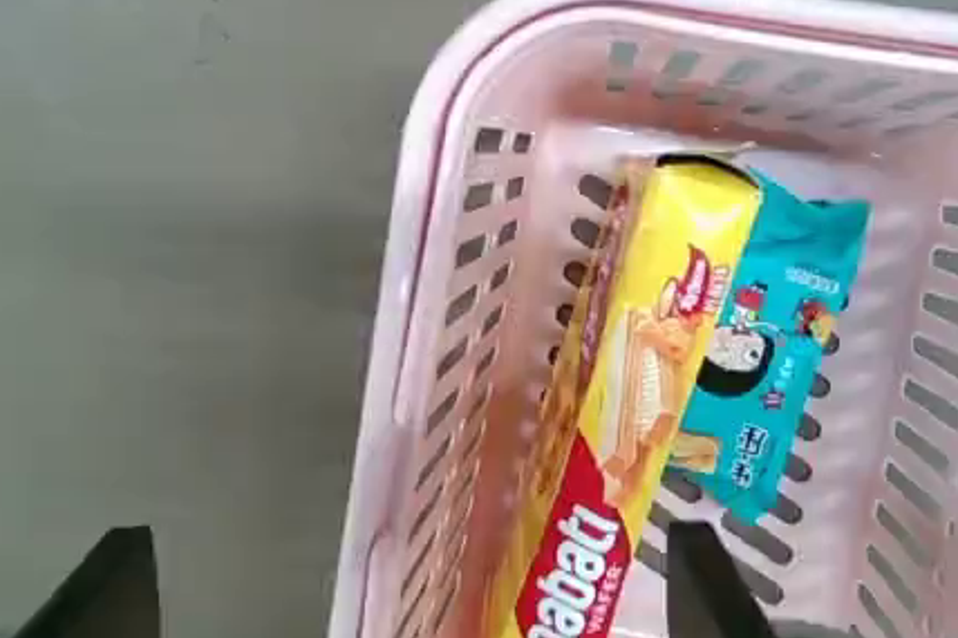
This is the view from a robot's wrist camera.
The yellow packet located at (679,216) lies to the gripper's right.
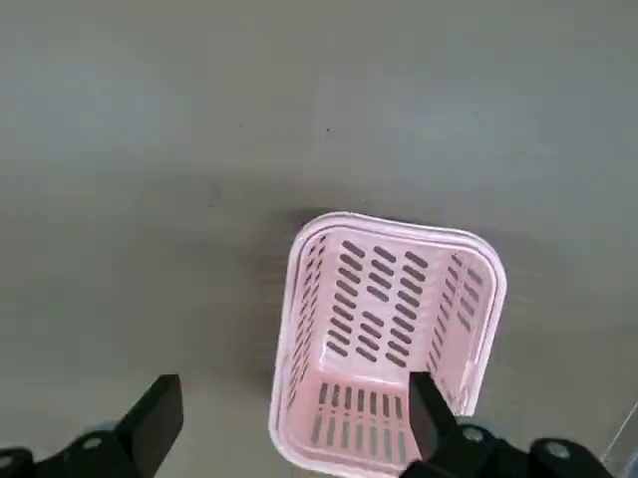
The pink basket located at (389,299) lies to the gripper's right.
